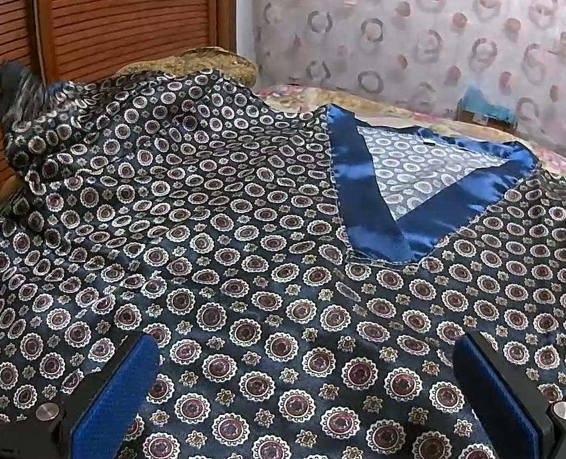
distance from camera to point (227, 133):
35 cm.
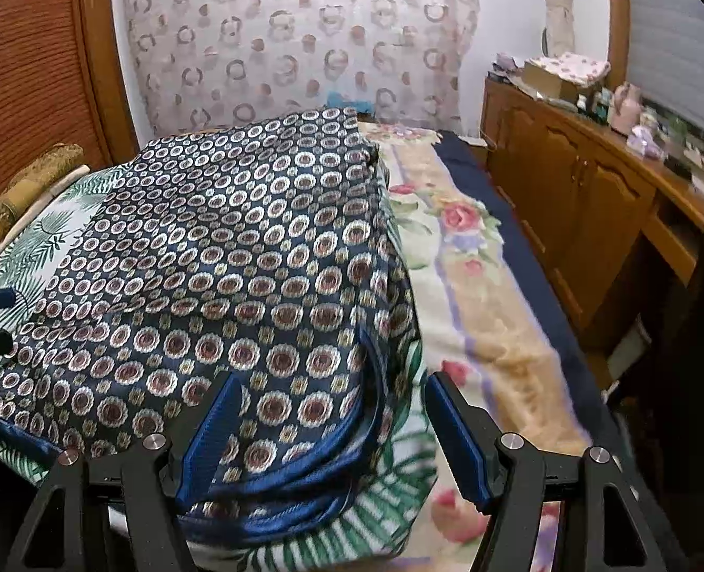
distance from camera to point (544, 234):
134 cm.
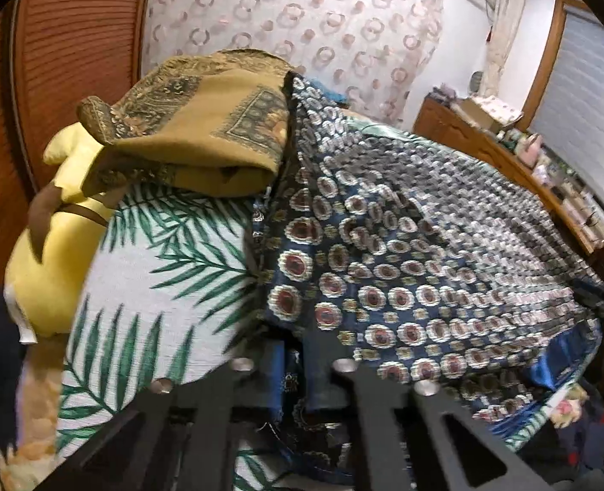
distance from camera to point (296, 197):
13 cm.
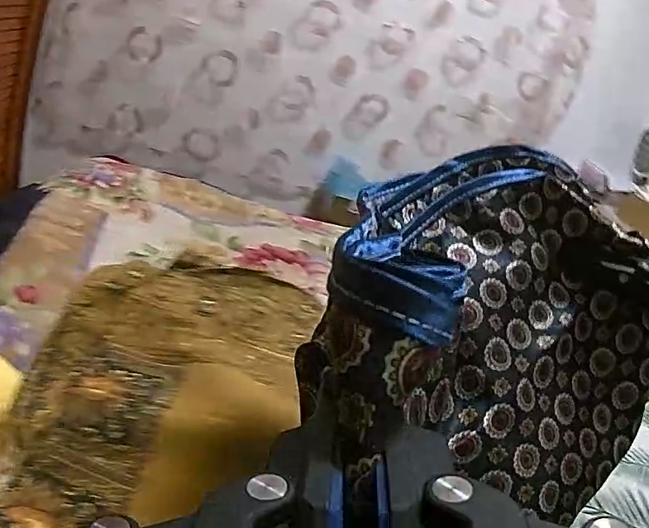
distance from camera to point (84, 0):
159 cm.
